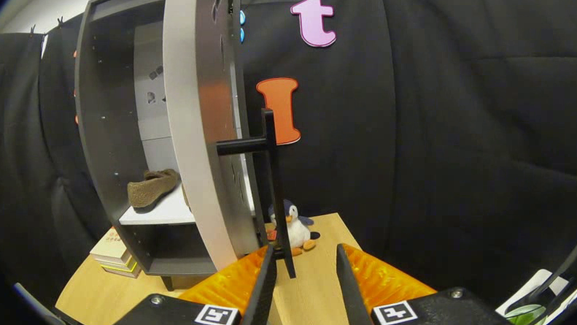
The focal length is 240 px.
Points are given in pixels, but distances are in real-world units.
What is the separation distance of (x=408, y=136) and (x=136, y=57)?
1114mm

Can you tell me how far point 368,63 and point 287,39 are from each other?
1.162ft

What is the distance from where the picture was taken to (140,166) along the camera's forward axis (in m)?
0.631

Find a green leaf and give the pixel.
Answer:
(524, 314)

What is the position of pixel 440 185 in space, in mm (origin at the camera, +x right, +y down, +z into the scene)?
(612, 119, 830)

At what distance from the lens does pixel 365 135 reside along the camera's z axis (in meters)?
0.980

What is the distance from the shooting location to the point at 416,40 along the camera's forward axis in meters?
0.757

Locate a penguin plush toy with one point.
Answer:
(293,228)

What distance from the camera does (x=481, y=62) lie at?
0.525 meters

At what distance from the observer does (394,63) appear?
3.007 ft

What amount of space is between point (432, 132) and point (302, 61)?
618 millimetres

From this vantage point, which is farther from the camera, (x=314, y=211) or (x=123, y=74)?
(x=314, y=211)

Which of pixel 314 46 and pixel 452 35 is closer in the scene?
pixel 452 35

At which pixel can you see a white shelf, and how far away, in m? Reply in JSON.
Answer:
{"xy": [157, 214], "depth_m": 0.483}

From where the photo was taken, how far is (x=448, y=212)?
31.25 inches

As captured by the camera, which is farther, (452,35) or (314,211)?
(314,211)

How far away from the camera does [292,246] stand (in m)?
0.758

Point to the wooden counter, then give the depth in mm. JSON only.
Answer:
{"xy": [311, 307], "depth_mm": 511}

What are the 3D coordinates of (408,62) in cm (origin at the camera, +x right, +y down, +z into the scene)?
(50.7, -48.5, 84.4)

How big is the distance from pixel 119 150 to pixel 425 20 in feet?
3.813

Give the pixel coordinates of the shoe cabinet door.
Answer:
(198, 96)

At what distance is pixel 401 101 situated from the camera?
0.947m
